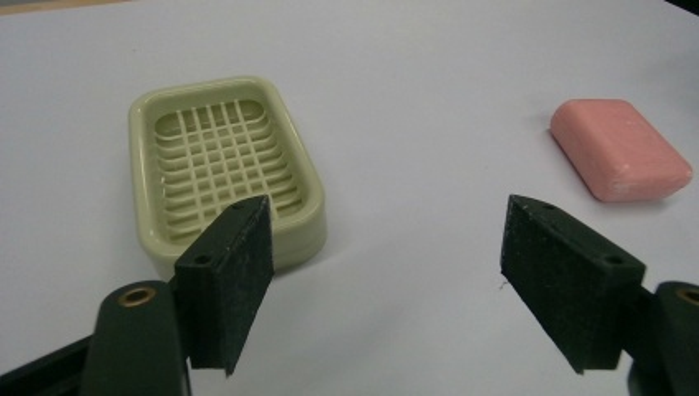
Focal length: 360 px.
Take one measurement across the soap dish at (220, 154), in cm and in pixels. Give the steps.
Real span: about 8.7 cm
Edges: (134, 181), (313, 169)
Span in the image = sqrt((313 - 134)^2 + (181 - 169)^2) = 179 px
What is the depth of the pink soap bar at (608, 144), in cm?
22.4
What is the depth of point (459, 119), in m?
0.268
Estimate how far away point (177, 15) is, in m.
0.331
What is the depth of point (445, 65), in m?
0.314
